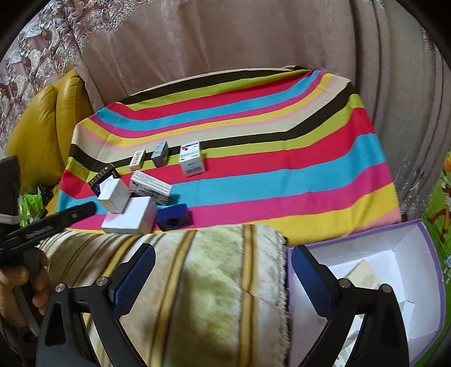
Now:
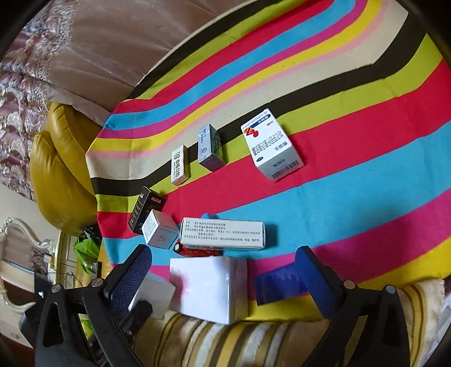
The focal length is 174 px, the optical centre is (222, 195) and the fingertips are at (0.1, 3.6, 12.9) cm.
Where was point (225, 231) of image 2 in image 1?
[153, 182]
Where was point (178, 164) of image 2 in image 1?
[137, 158]
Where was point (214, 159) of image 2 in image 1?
[160, 159]
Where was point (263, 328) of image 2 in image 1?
[151, 237]
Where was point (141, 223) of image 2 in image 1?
[99, 183]
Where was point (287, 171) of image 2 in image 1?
[195, 172]
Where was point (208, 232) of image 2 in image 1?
[145, 179]
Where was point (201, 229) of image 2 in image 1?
[142, 176]
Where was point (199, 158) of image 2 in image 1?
[152, 156]
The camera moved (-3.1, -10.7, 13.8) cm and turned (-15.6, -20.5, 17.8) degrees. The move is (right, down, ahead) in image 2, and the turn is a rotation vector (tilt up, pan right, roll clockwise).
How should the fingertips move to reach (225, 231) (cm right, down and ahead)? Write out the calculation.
In image 1: (153, 182)
Lens distortion: small
With the camera's turn undone = (153, 182) rotated by (15.6, 20.5, -17.8) degrees = (209, 147)
Shift in y = 147 − 231 = -84 px
Pixels from centre = 147 − 195 = -48 px
Depth = (focal length × move down − pixels from centre × move ahead) / shift = (174 × (-10.7) − (-48) × 13.8) / (-84) = (-1861.8 − (-662.4)) / (-84) = -1199.4 / (-84) = 14.3 cm
Right of the camera = (x − centre x) × depth / focal length = (225 − 222) × 14.3 / 174 = 0.2 cm
Down from the camera = (y − centre y) × depth / focal length = (231 − 195) × 14.3 / 174 = 3.0 cm
From the fingertips = (right, down, depth) − fingertips = (0.2, 3.0, 14.3) − (0.1, 3.6, 12.9) = (0.1, -0.6, 1.4) cm
Between the fingers? maybe
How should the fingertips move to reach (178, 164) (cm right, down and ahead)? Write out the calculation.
In image 1: (137, 158)
Lens distortion: large, but it mostly cancels out here
With the camera's turn undone = (137, 158) rotated by (15.6, 20.5, -17.8) degrees = (187, 131)
Shift in y = 131 − 164 = -33 px
Pixels from centre = 131 − 195 = -64 px
Depth = (focal length × move down − pixels from centre × move ahead) / shift = (174 × (-10.7) − (-64) × 13.8) / (-33) = (-1861.8 − (-883.2)) / (-33) = -978.6 / (-33) = 29.7 cm
Right of the camera ≈ -7.8 cm
Down from the camera ≈ -5.4 cm
From the fingertips = (right, down, depth) − fingertips = (-7.8, -5.4, 29.7) − (0.1, 3.6, 12.9) = (-7.9, -9.0, 16.8) cm
Between the fingers? no
